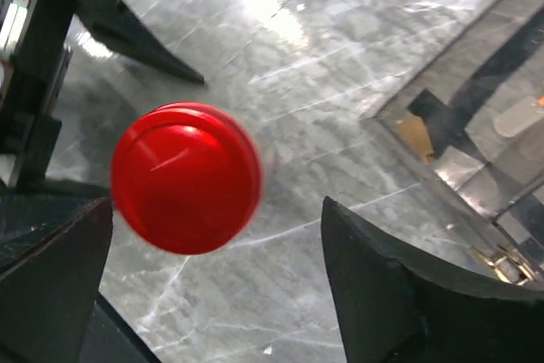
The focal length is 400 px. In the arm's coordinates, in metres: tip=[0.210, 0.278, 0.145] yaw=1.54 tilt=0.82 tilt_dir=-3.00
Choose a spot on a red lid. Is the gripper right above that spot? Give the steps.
Red lid: pixel (185, 165)
Going straight down, the gripper lands at: (217, 204)
Error right in the image ≈ -0.012 m
Error up in the image ≈ 0.016 m
Image right, in the arm's axes = (cos(yaw), sin(yaw)) = (cos(1.54), sin(1.54)) = (0.031, 1.000)
Image up, in the arm's axes = (-sin(yaw), cos(yaw)) = (-1.000, 0.031)
Move = error right * image right + error up * image up = -0.012 * (0.031, 1.000) + 0.016 * (-1.000, 0.031) = (-0.016, -0.012) m
New position = tip + move = (0.210, 0.278) + (-0.016, -0.012) = (0.194, 0.266) m
Length of the move = sqrt((-0.016)^2 + (-0.012)^2) = 0.02000 m
Lined up (within 0.02 m)? 0.02000 >= 0.02, so no
